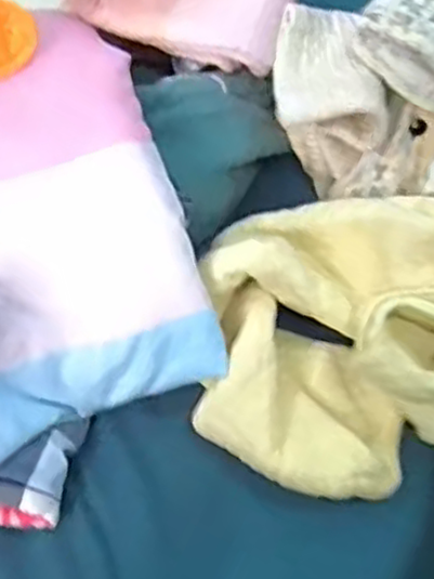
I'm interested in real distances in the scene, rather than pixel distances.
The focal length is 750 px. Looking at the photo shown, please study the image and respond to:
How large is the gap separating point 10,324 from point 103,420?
9.4cm

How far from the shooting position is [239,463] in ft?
1.641

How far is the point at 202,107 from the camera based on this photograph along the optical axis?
565 mm

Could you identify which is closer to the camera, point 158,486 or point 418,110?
point 158,486

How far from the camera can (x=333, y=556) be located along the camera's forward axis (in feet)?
1.552

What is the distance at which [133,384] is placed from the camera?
19.68 inches

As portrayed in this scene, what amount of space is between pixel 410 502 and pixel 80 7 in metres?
0.413

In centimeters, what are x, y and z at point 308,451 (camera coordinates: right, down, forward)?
(6.0, 10.6, 48.8)

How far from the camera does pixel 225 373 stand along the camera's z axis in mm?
504

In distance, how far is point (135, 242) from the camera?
49.2 centimetres

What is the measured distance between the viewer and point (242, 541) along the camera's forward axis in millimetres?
484

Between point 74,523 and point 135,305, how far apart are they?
0.494 ft

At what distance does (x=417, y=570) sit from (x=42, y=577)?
241 millimetres

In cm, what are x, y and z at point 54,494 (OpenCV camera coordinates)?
(-10.6, 13.4, 47.7)

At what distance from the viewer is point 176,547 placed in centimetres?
48.4

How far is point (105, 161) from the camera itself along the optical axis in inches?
19.01

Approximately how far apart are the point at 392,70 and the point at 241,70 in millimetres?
107

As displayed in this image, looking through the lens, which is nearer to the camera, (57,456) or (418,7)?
(57,456)

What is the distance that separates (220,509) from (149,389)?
94mm

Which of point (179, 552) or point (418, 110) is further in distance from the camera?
point (418, 110)

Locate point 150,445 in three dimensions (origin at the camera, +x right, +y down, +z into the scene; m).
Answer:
(-0.045, 0.107, 0.507)
